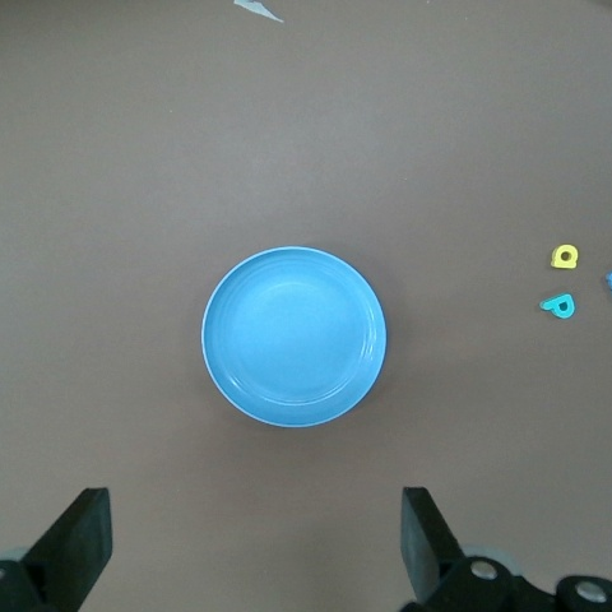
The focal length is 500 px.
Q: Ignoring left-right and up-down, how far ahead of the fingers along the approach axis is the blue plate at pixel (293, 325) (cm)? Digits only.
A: 38.5
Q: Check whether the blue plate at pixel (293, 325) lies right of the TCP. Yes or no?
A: yes
